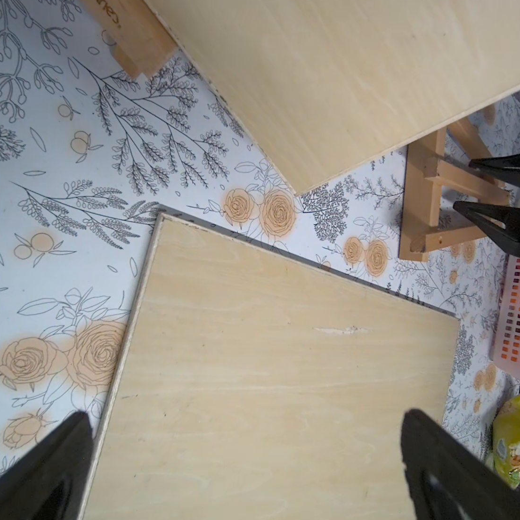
remaining end effector advance to the wooden ledge - 5.1in
end effector lateral offset to the wooden ledge - left by 2.3in
Hand cam up/down from the tool axis for the wooden ledge - up
